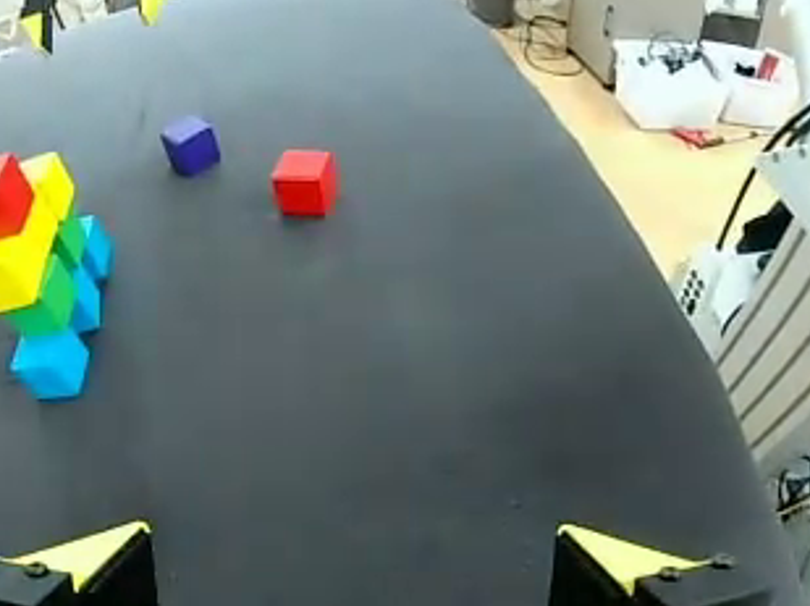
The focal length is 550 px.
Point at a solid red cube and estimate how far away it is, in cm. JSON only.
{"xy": [305, 177], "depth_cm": 32.5}
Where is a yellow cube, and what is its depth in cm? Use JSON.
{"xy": [1, 268], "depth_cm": 22.0}
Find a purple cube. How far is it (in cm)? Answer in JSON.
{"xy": [187, 137], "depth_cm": 36.6}
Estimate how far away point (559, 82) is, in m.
1.88
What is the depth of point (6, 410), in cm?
27.8
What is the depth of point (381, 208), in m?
0.34
